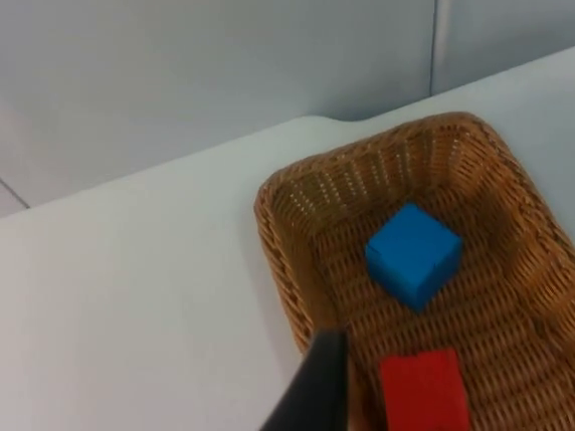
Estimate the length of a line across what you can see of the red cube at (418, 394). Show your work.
Real size ≈ 4.9 cm
Edges: (385, 400), (463, 388)
Size in pixels = √((463 − 385)² + (400 − 388)²) = 79 px
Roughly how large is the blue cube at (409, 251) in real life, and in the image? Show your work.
Real size ≈ 6.6 cm
Edges: (382, 227), (445, 284)
Size in pixels = √((445 − 382)² + (284 − 227)²) = 85 px
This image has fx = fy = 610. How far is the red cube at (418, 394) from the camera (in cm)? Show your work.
Depth = focal length × real size / size in pixels = 610 × 4.9 / 79 = 37.8 cm
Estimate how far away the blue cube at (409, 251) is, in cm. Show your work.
Depth = focal length × real size / size in pixels = 610 × 6.6 / 85 = 47.4 cm
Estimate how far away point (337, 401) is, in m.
0.086
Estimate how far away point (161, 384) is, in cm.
46.9
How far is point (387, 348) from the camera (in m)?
0.453
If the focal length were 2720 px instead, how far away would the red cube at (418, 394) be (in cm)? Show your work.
Depth = focal length × real size / size in pixels = 2720 × 4.9 / 79 = 168.7 cm
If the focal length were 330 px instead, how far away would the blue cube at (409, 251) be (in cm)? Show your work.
Depth = focal length × real size / size in pixels = 330 × 6.6 / 85 = 25.6 cm
